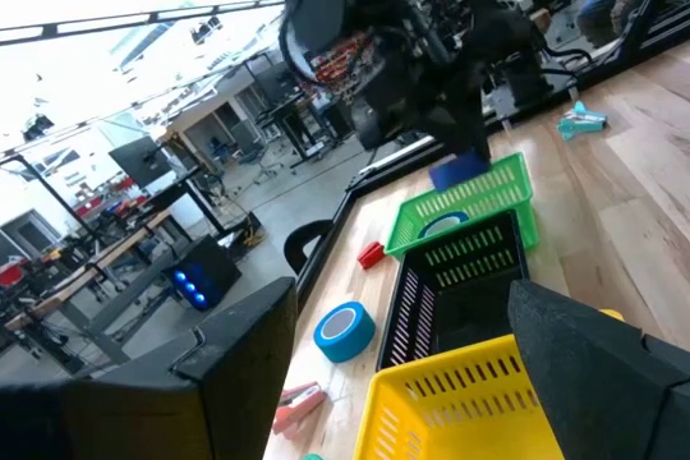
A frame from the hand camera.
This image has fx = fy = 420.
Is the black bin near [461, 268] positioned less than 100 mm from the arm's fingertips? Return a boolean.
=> false
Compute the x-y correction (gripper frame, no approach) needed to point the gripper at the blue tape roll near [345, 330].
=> 3.5 cm left, 17.3 cm down
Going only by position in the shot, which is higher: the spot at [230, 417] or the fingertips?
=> the fingertips
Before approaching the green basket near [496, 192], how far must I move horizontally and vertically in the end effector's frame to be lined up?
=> 13.0 cm right, 5.9 cm down
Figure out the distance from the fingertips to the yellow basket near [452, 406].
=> roughly 19.2 cm
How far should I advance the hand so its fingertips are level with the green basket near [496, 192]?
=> roughly 35.7 cm
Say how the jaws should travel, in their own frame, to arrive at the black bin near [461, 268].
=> 7.7 cm right, 11.2 cm down, 26.7 cm forward
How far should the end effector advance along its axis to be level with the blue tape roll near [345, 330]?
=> roughly 25.5 cm
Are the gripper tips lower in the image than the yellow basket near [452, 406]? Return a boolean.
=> false
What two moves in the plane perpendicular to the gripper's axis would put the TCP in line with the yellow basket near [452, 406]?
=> 4.4 cm right, 14.4 cm down
